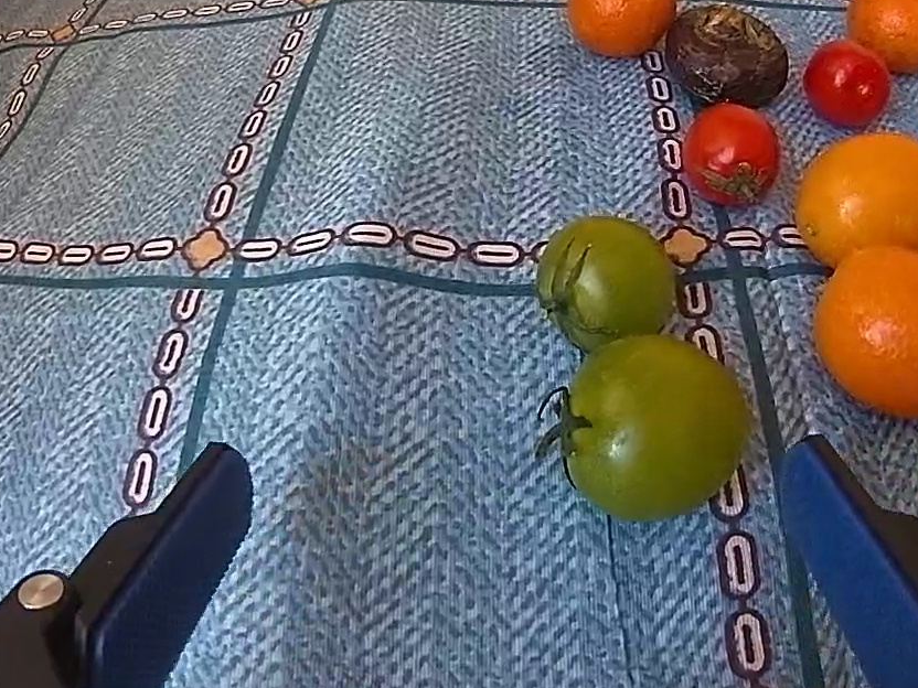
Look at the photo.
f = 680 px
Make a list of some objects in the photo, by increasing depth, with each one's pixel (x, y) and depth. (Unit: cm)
1. green tomato: [648, 427]; 11.0 cm
2. green tomato: [601, 280]; 13.5 cm
3. red tomato: [730, 151]; 16.4 cm
4. red tomato: [844, 82]; 18.3 cm
5. dark avocado: [717, 52]; 19.2 cm

